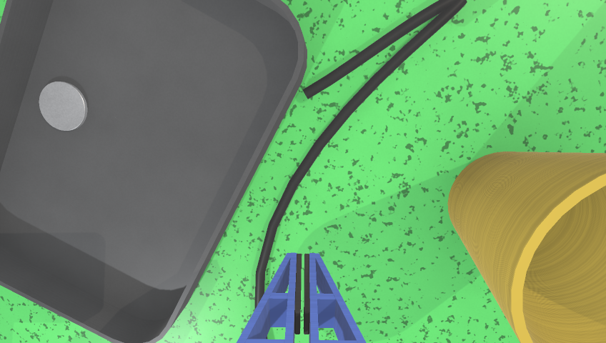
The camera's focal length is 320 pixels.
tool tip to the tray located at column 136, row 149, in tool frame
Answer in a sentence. My fingers reach the tray once I move 8.9 cm to the left, 1.0 cm up and 7.2 cm forward.
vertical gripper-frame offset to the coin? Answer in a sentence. Seen from the wrist camera, the coin sits off the gripper axis vertically, at 3.2 cm up.
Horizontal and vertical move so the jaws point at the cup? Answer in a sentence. For a straight-on approach to the cup, shift the end effector 6.3 cm to the right and 2.1 cm up.
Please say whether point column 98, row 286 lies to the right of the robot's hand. no
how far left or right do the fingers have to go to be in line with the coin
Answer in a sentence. The sideways correction needed to align the end effector with the coin is 12.4 cm to the left.
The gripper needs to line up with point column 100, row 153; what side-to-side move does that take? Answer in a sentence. Laterally, point column 100, row 153 lies away from the gripper tips by 10.9 cm to the left.
